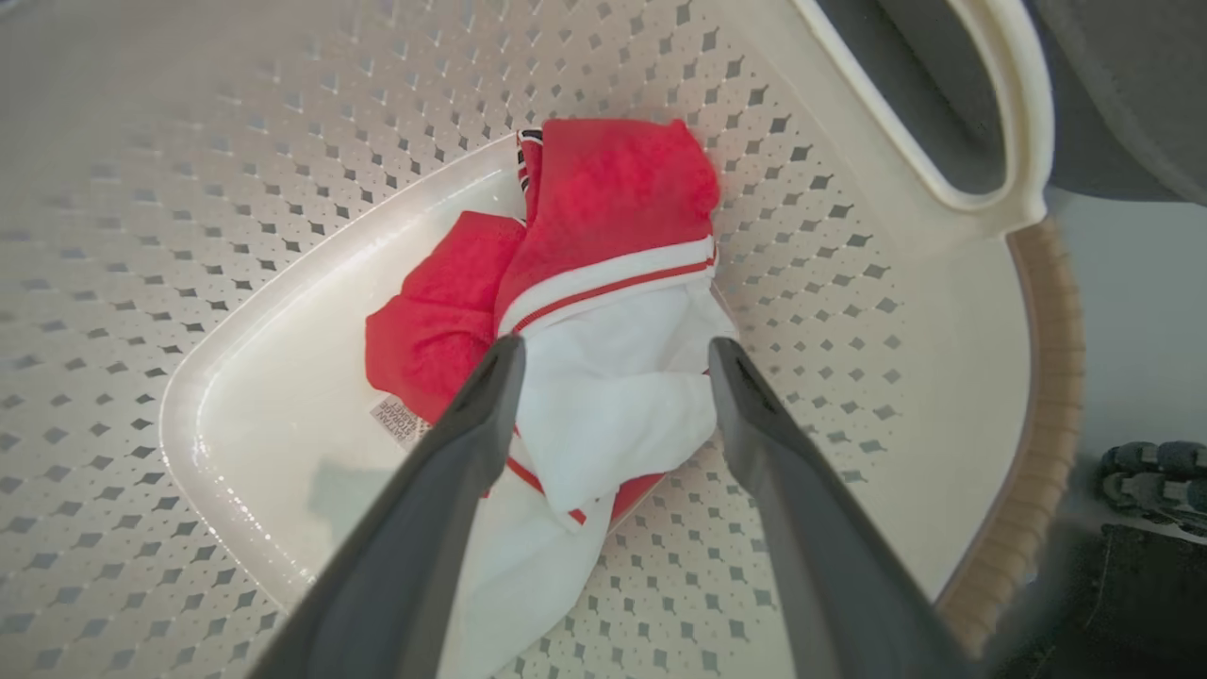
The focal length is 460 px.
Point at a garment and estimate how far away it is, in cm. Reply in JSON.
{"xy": [585, 276], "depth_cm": 17.7}
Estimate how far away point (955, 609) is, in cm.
11.6
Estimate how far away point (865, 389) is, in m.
0.18
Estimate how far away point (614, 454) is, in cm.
19.1
